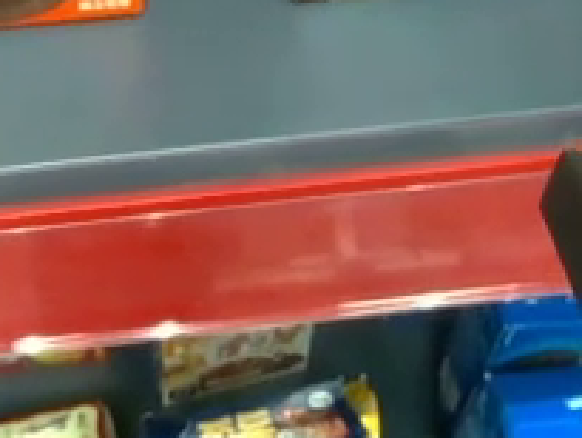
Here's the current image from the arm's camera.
point (x=174, y=186) distance to camera (inches)	8.9
nearer of point (x=117, y=132) and point (x=452, y=402)	point (x=117, y=132)
point (x=492, y=197) camera depth (inches)	9.7
camera range to point (x=302, y=280) (inches)	9.5
